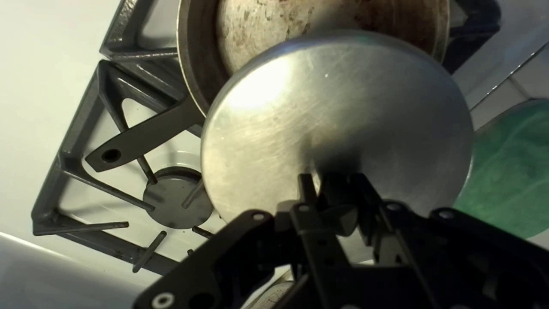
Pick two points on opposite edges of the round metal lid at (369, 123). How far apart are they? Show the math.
True span: about 13.1 cm
Edge pixels: (204, 128), (470, 121)
Apparent span = sqrt((470 - 204)^2 + (128 - 121)^2) = 266 px
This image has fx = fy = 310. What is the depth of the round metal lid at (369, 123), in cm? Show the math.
Distance from the camera = focal length * true span / apparent span = 310 * 13.1 / 266 = 15.3 cm
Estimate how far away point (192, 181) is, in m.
0.346
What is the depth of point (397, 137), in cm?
15.9
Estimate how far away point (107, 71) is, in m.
0.275
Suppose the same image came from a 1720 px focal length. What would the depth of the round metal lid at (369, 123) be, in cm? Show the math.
Distance from the camera = focal length * true span / apparent span = 1720 * 13.1 / 266 = 84.7 cm
